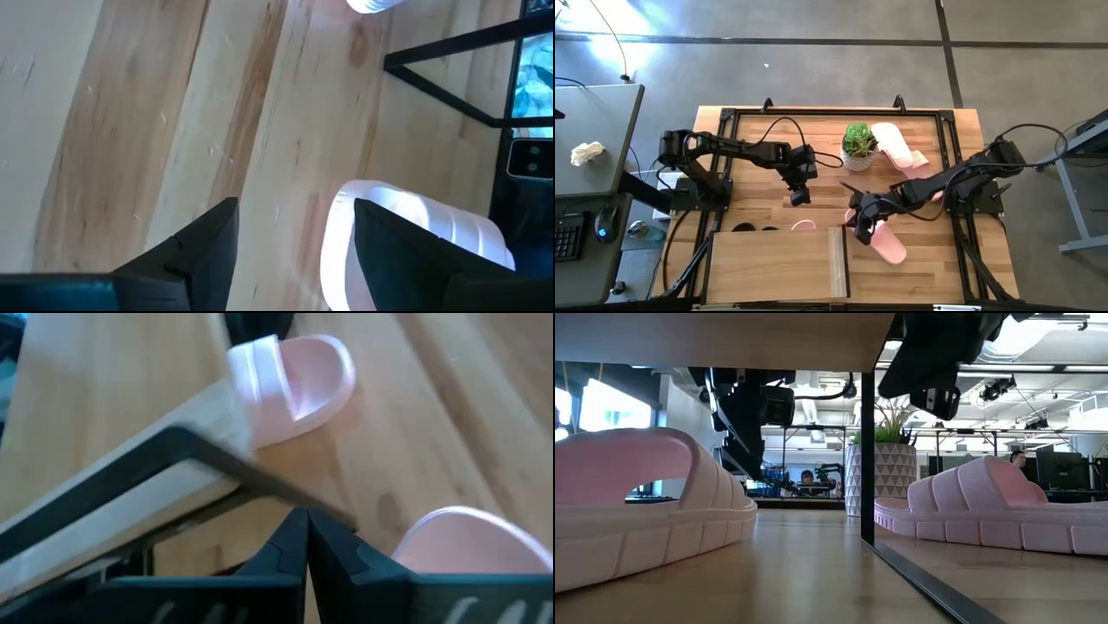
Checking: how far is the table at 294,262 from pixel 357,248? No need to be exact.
103 mm
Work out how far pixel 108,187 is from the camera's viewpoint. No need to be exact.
132 mm
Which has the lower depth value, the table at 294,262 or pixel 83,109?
pixel 83,109
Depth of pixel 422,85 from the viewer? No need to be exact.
265 mm
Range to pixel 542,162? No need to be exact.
325 mm
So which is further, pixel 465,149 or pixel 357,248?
pixel 465,149
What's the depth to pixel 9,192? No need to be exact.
113 mm
